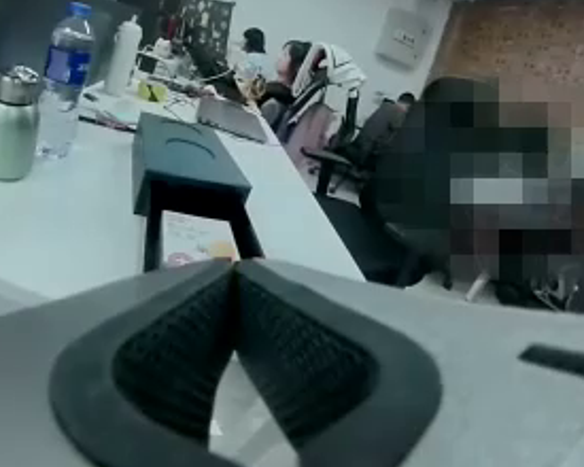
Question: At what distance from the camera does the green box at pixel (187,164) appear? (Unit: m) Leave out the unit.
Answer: 0.41

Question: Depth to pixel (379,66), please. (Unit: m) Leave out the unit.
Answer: 3.70

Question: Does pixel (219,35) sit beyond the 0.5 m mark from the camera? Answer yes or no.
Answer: Yes.

